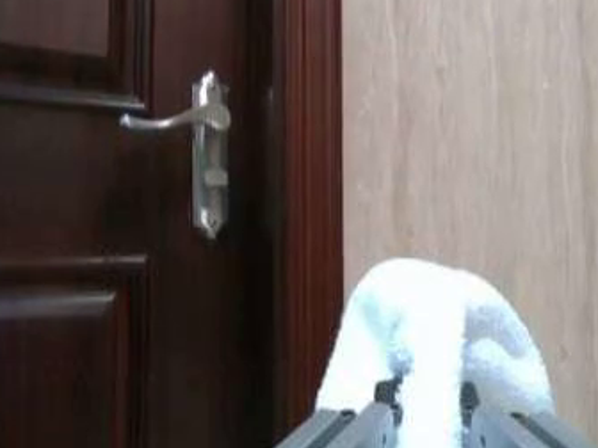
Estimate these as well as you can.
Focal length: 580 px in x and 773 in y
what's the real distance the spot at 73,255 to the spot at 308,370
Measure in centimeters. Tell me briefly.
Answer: roughly 27 cm
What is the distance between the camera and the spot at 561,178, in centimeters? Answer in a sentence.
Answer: It's about 80 cm away.
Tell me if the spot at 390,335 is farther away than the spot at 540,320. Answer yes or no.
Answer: No.
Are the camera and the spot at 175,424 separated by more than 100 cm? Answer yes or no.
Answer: No.
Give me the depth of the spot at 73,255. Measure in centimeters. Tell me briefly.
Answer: Roughly 68 cm from the viewpoint.
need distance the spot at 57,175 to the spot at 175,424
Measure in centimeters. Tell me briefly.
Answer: Looks like 25 cm.
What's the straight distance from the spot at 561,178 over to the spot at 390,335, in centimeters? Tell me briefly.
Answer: Best guess: 68 cm.
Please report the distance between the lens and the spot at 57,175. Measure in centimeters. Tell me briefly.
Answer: Close to 68 cm.
